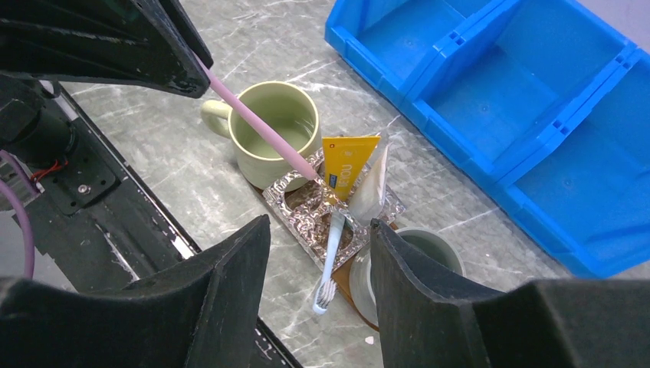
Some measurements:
Prompt: Find a yellow tube and give the pixel.
Response: (x=346, y=165)

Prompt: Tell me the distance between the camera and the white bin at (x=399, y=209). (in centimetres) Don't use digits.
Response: Not in view

Prompt: What's the range from the camera to the surface at (x=191, y=210) in centimetres? Don't use digits.
Response: Forty-one centimetres

Prompt: What's the depth to the surface at (x=252, y=137) in centimetres? Don't use digits.
Response: Forty-one centimetres

Prompt: Does the photo show a blue bin?
Response: Yes

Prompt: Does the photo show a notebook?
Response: No

